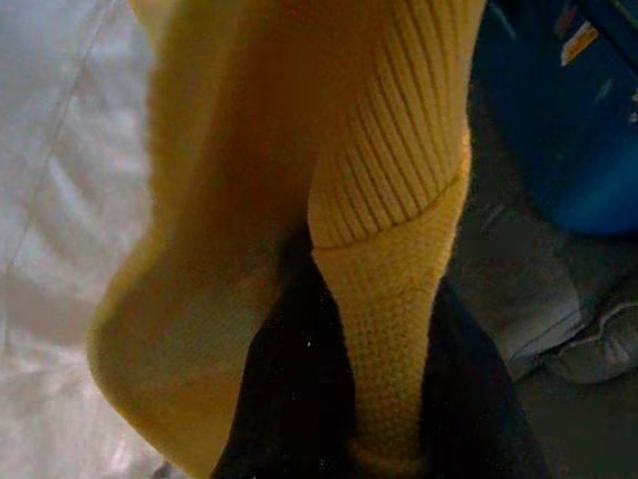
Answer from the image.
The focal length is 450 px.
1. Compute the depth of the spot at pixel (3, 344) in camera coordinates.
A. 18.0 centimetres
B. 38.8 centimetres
A.
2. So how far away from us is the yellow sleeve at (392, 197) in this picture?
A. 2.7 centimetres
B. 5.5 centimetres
B.
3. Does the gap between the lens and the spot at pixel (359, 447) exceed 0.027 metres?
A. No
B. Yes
B.
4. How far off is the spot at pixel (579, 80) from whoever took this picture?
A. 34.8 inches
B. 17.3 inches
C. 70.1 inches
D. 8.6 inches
B.
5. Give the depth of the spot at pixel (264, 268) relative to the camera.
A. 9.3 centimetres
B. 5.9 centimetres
A.
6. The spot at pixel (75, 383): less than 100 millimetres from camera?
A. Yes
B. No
B.
